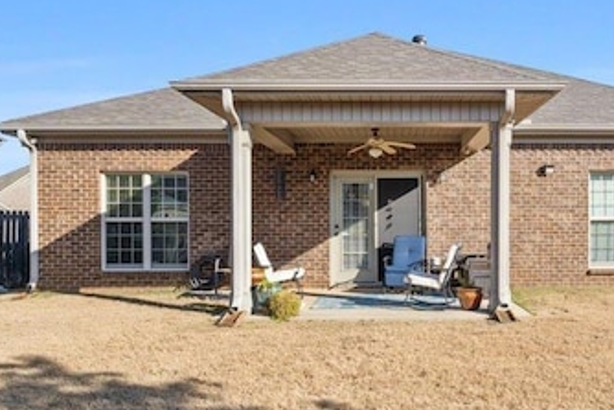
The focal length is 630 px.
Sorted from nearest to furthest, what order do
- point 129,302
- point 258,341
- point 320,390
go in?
1. point 320,390
2. point 258,341
3. point 129,302

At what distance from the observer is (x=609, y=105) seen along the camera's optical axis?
12.3m

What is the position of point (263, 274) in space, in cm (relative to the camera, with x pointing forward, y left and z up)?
(1018, 64, -109)

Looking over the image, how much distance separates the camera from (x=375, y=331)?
303 inches

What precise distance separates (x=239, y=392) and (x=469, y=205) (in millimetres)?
7714

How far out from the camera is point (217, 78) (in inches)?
334

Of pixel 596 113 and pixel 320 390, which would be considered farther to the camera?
pixel 596 113

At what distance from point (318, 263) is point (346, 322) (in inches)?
155

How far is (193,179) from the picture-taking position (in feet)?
41.0

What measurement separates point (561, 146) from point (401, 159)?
3101 mm

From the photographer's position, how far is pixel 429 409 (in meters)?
4.70

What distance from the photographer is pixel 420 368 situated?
19.2ft

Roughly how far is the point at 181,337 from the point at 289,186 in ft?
16.8

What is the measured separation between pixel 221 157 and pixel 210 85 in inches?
164

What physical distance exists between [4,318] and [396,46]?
22.5 ft

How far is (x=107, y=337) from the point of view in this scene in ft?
25.9

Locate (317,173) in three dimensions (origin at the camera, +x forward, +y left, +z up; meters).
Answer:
(12.30, -0.23, 0.61)

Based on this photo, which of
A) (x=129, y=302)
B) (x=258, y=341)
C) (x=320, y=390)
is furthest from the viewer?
(x=129, y=302)

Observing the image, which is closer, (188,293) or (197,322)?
(197,322)

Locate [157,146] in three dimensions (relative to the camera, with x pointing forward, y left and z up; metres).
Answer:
(12.50, 2.77, 1.13)

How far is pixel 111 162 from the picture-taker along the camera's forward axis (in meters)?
12.6

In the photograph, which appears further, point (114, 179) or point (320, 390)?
point (114, 179)

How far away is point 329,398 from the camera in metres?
5.07
